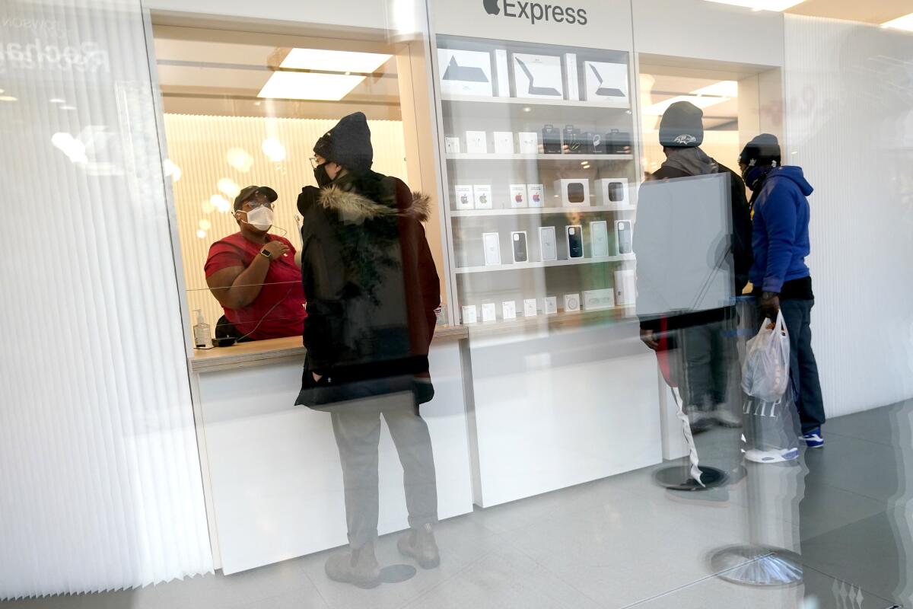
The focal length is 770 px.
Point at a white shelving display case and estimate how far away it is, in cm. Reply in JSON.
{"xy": [553, 164], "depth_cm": 345.0}
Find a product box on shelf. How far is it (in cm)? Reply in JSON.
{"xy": [465, 72], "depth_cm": 332.7}
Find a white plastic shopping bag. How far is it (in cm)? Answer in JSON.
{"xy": [768, 361], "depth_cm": 406.9}
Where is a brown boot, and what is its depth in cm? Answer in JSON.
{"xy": [355, 567], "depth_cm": 313.9}
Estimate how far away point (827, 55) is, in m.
4.015
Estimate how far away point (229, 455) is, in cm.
291.6
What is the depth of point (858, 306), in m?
4.170
